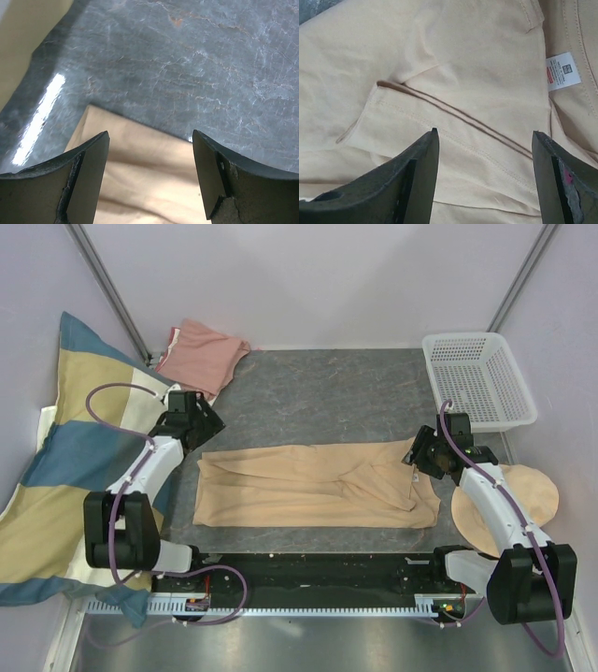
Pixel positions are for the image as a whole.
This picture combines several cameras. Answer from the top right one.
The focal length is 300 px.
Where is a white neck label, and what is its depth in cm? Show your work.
Pixel: (563, 71)
Opposite edges: (555, 55), (565, 86)
Span in the image = √((565 - 555)² + (86 - 55)²) = 33 px
Actual span ≈ 2.4 cm
Depth = focal length · actual span / span in the image = 300 · 2.4 / 33 = 21.8 cm
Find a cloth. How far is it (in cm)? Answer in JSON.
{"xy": [468, 88], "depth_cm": 22.6}
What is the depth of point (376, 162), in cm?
29.9
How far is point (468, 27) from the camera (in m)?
0.189
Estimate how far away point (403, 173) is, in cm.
9.2
